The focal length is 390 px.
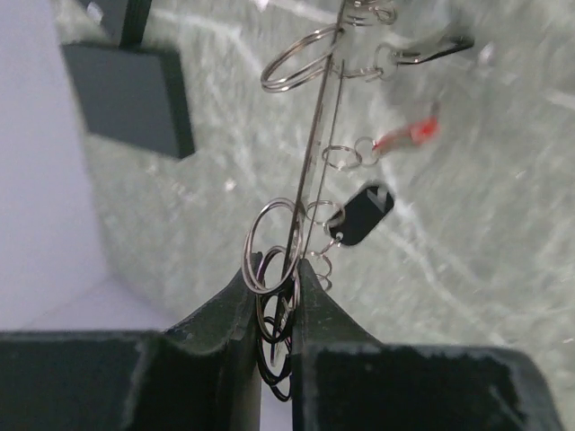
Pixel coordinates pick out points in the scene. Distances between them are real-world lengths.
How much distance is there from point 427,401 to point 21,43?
0.54m

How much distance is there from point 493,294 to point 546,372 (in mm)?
77

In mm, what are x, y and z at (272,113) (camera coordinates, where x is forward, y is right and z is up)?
(328, -12, 86)

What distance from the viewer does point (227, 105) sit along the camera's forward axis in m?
0.35

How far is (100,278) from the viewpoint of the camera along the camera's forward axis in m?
0.71

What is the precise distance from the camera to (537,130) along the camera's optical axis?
0.22 meters

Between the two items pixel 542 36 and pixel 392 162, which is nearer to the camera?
pixel 542 36

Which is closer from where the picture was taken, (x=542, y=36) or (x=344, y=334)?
(x=344, y=334)

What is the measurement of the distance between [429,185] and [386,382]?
0.27m

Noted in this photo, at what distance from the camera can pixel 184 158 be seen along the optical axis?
0.40 metres

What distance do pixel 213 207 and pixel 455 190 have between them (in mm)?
262

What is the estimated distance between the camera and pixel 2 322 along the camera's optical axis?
0.58 meters

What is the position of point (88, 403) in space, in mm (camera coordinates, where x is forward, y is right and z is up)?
(31, -16, -15)

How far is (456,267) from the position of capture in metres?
0.29

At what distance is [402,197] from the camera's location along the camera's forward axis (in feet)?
0.96

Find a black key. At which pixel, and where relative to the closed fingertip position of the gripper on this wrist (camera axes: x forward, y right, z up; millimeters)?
[361,213], offset (169, 63, 20)

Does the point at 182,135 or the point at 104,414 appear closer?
the point at 104,414

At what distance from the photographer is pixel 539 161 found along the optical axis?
0.751ft
